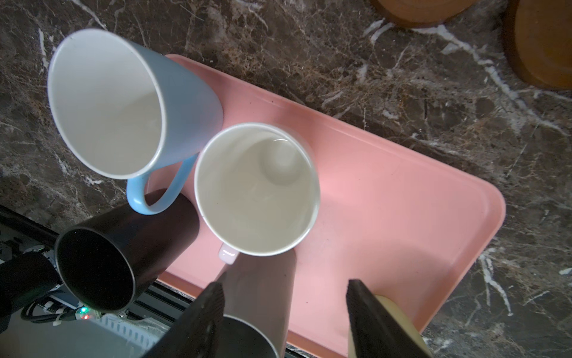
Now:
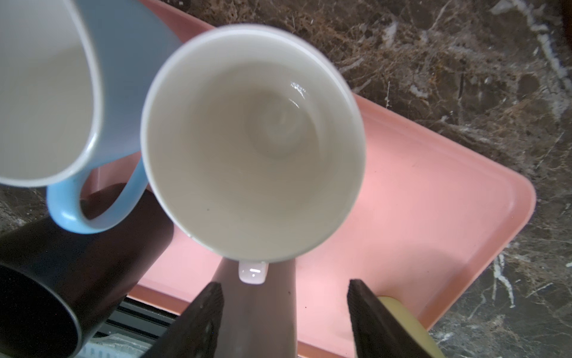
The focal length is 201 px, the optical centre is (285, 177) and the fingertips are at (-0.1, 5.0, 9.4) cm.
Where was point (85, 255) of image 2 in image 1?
[140, 235]
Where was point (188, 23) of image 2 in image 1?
[215, 75]
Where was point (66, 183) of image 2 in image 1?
[138, 179]
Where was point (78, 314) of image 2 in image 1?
[134, 275]
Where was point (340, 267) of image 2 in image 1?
[336, 264]
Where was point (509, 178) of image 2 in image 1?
[480, 186]
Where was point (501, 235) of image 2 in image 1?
[480, 238]
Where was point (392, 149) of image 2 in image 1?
[372, 161]
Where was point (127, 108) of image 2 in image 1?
[181, 130]
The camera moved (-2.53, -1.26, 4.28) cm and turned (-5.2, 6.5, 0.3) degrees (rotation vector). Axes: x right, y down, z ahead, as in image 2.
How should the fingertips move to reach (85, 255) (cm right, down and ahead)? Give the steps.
Same point in image 1: (140, 235)
Lens distortion: small
Corrected for the turn = (140, 235) rotated by (5.2, -6.5, -0.3) degrees = (106, 221)
Parallax in y = 221 - 255 = -34 px
Pixels from centre = 221 - 177 = 44 px
Depth = (focal length · move down - pixels from centre · move ahead) / parallax = (201 · (-1.26) - 44 · 4.28) / (-34) = (-253.26 - 188.32) / (-34) = -441.58 / (-34) = 13.0 cm
Right of the camera ≈ -13.0 cm
Down from the camera ≈ 4.7 cm
From the fingertips = (right, down, depth) - fingertips = (-13.0, 4.7, 13.0) - (-0.1, 5.0, 9.4) = (-12.9, -0.3, 3.6) cm
Would the fingertips close on that exact spot? no
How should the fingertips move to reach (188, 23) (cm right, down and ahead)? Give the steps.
Same point in image 1: (215, 75)
Lens distortion: small
Corrected for the turn = (215, 75) rotated by (5.2, -6.5, -0.3) degrees = (183, 45)
Parallax in y = 45 - 23 = 22 px
Pixels from centre = 45 - 177 = -132 px
Depth = (focal length · move down - pixels from centre · move ahead) / parallax = (201 · (-1.26) - (-132) · 4.28) / 22 = (-253.26 - (-564.96)) / 22 = 311.7 / 22 = 14.2 cm
Right of the camera ≈ -6.9 cm
Down from the camera ≈ -10.2 cm
From the fingertips = (right, down, depth) - fingertips = (-6.9, -10.2, 14.2) - (-0.1, 5.0, 9.4) = (-6.8, -15.2, 4.8) cm
Would the fingertips close on that exact spot? no
